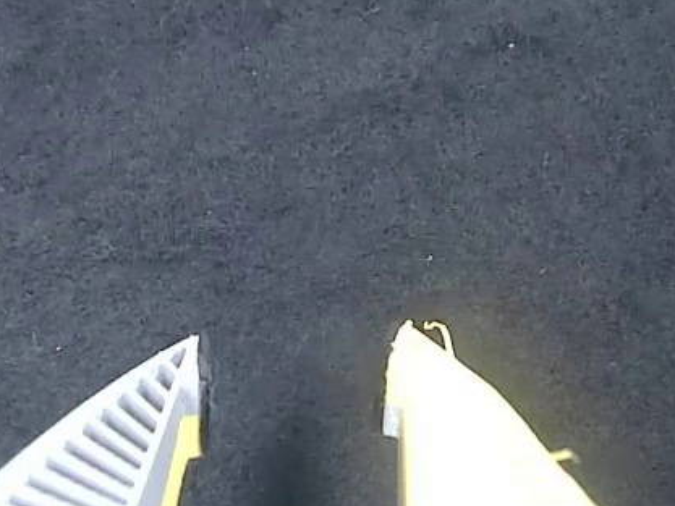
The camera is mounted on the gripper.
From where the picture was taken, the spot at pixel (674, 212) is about 18.1 centimeters away.
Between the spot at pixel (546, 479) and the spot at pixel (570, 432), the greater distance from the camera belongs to the spot at pixel (570, 432).
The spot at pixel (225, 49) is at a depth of 17.0 centimeters.
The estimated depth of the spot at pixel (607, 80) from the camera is 18.1 centimeters.
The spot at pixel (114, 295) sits 16.3 centimeters from the camera.
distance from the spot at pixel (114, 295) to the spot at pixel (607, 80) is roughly 12.7 centimeters
